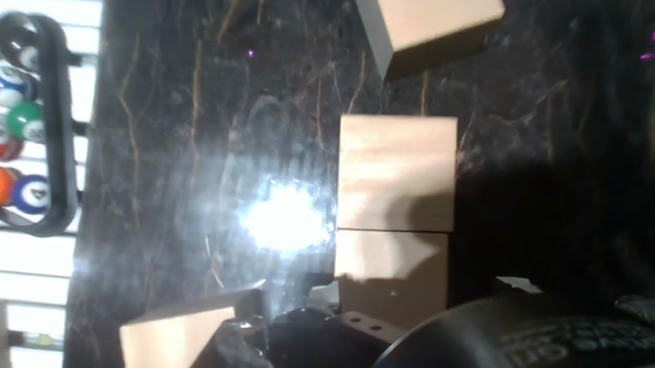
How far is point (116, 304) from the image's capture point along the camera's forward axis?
11.55 inches

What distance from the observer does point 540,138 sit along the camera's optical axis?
0.976 ft

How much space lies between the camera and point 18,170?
0.984 ft

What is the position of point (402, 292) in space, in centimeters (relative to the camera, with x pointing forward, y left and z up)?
(23.7, -3.5, -5.4)

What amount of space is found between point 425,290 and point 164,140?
0.613 ft

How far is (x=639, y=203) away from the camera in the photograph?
29.5 centimetres

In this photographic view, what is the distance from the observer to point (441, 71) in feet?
0.982

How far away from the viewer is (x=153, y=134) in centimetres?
29.9

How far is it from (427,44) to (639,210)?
17.6cm

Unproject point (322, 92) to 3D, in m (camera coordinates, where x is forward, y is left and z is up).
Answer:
(0.299, 0.007, 0.061)

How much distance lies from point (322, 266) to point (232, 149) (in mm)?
94

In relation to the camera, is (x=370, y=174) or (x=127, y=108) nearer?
(x=370, y=174)

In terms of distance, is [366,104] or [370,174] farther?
[366,104]

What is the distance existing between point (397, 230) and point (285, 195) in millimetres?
87

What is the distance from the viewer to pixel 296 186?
11.68 inches

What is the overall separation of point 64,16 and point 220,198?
15.9cm

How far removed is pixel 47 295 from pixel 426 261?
239mm

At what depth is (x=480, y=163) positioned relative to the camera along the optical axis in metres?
0.297

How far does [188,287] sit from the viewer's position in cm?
29.4

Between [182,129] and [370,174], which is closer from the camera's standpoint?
[370,174]

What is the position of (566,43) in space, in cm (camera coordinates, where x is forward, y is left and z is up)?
(30.0, -15.0, 9.3)
